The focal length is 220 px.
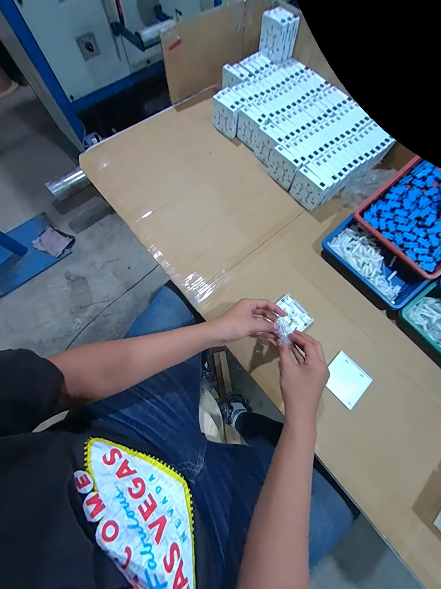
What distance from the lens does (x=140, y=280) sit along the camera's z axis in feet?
4.30

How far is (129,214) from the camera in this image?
61.0 centimetres

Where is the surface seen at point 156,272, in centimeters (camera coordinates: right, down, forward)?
(-37.8, -13.4, 132.5)

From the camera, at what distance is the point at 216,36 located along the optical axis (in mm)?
683

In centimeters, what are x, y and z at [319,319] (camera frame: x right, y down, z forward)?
(25.1, 6.2, 56.1)

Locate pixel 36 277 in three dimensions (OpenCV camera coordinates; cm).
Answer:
(-106.5, -10.5, 130.0)

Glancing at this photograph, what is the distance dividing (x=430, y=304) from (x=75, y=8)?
1680mm

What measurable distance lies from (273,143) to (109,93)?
1093 millimetres

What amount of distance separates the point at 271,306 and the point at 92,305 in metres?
1.15

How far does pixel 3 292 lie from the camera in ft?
4.14

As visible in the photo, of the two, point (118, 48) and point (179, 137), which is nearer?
point (179, 137)

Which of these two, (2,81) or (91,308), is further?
(2,81)

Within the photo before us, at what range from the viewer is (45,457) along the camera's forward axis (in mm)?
238

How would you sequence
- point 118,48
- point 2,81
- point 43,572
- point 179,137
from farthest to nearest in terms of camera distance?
1. point 2,81
2. point 118,48
3. point 179,137
4. point 43,572

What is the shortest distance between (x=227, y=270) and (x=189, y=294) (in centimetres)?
11.5

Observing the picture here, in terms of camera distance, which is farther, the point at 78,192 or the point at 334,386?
the point at 78,192

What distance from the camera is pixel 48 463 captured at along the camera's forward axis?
0.23 meters

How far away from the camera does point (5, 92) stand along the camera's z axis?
169.0cm

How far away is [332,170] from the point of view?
0.56 metres

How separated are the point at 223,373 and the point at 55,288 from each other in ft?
3.49

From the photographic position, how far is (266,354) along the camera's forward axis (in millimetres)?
505

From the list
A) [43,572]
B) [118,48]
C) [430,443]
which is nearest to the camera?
[43,572]

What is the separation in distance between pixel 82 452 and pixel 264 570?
0.28 meters
